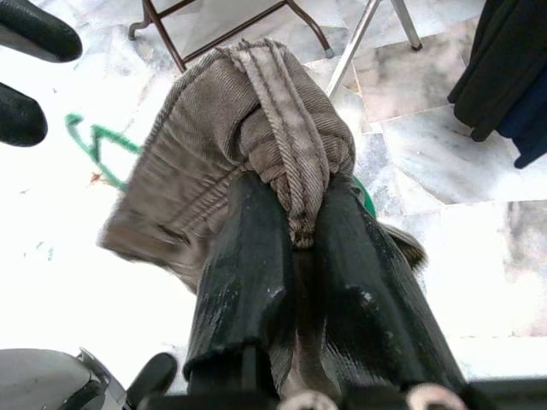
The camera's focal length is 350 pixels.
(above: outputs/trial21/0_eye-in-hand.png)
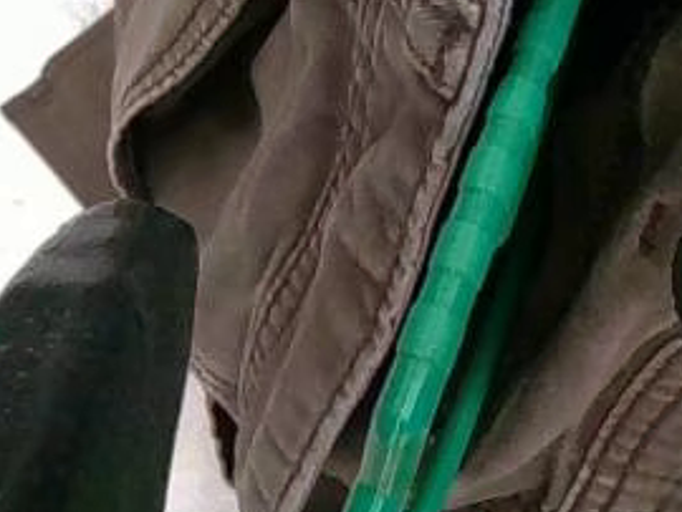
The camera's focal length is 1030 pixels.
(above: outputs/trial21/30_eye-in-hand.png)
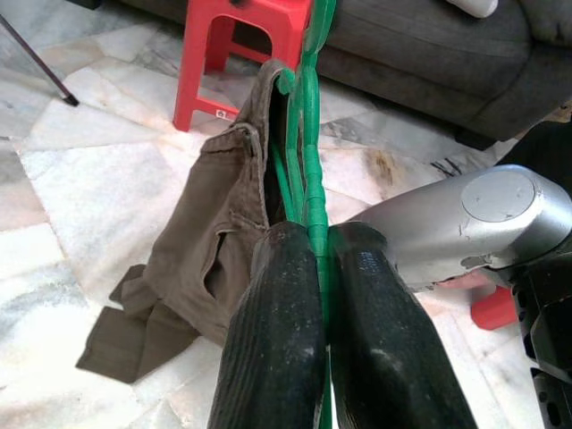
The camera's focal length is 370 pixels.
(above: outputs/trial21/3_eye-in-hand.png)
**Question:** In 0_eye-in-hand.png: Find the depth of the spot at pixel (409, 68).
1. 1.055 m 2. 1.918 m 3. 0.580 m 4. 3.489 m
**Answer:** 1. 1.055 m

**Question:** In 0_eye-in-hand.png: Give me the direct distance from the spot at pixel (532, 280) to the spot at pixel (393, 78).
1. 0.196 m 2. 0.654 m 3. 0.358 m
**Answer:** 2. 0.654 m

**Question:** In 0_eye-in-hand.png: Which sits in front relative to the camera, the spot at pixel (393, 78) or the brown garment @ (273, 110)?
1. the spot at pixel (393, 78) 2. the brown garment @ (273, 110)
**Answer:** 2. the brown garment @ (273, 110)

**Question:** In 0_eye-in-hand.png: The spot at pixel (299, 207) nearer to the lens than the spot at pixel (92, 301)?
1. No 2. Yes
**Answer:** 2. Yes

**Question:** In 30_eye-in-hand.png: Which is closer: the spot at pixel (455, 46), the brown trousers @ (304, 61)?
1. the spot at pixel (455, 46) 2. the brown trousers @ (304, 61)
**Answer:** 1. the spot at pixel (455, 46)

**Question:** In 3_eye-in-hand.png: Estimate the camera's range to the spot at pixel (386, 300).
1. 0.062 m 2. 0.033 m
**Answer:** 1. 0.062 m

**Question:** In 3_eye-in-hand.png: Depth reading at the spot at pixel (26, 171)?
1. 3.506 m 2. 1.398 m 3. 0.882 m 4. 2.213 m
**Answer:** 3. 0.882 m

